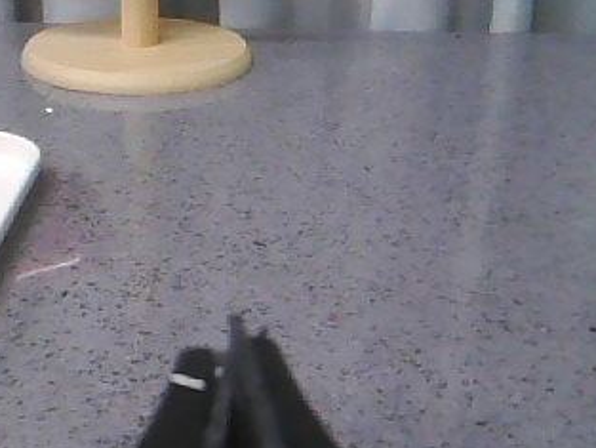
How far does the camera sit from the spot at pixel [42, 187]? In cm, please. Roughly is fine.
Roughly 42 cm
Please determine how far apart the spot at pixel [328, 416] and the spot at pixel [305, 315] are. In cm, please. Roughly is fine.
Roughly 6 cm
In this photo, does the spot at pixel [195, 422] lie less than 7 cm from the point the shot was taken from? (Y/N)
N
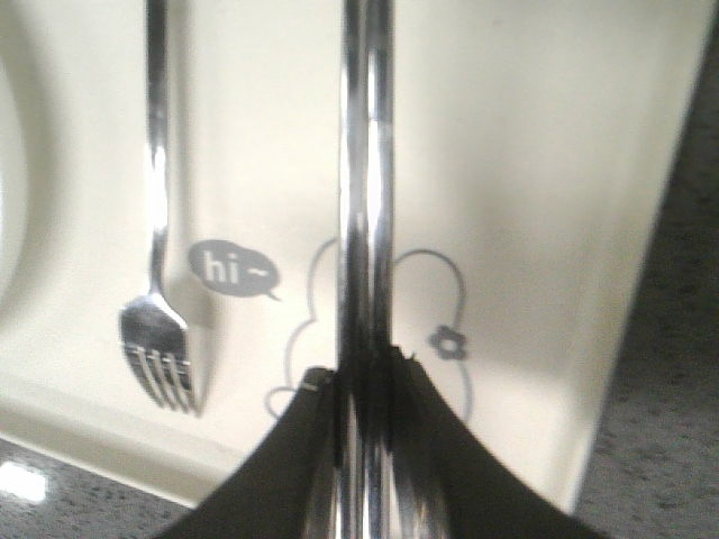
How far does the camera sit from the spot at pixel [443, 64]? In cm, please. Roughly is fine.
Roughly 15 cm
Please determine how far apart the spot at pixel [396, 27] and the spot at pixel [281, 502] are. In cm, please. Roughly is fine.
Roughly 12 cm
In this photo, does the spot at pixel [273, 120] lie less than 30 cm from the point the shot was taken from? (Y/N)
Y
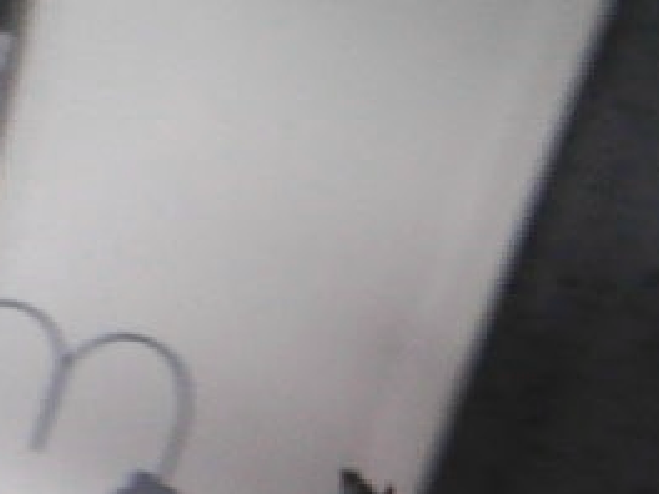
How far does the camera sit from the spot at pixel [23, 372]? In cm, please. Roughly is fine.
Roughly 20 cm
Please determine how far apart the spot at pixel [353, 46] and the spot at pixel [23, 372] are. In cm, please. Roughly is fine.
Roughly 8 cm
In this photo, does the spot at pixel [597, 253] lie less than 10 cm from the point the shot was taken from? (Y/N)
N
